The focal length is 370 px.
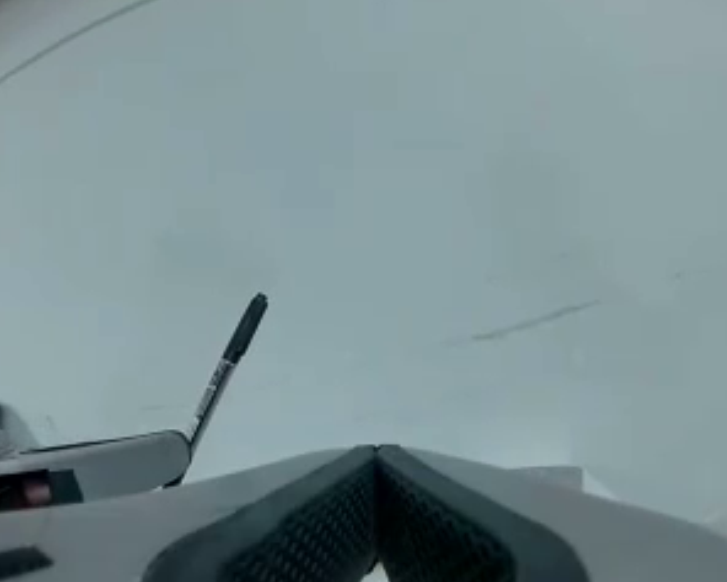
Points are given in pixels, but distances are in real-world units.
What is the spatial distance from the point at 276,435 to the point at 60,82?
3.763 ft

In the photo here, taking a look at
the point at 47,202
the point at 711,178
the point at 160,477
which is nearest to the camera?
the point at 160,477

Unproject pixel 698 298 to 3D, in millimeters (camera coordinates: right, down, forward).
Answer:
(793, 30, 695)

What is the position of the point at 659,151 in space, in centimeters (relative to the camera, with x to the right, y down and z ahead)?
(71.5, -33.0, 70.9)

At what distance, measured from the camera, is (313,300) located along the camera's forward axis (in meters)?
0.749

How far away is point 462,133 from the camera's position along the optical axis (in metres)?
0.740

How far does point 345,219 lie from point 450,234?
219mm

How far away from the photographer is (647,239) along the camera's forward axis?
27.86 inches

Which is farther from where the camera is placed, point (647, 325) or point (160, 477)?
point (647, 325)

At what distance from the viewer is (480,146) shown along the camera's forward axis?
737 mm

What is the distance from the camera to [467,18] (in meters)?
0.746

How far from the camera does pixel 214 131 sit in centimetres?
77.4

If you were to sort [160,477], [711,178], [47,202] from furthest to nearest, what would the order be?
1. [47,202]
2. [711,178]
3. [160,477]

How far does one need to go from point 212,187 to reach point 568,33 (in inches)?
37.32

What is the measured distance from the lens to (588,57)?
72.5 cm

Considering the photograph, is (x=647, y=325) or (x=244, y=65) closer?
(x=647, y=325)

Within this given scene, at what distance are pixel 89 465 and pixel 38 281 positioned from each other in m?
0.979

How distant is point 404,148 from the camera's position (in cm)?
74.7

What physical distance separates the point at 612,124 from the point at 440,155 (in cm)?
43.7

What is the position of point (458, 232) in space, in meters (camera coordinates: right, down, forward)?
(0.194, -0.120, 0.736)

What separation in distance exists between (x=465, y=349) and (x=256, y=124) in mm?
667

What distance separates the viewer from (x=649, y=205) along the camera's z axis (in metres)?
0.709
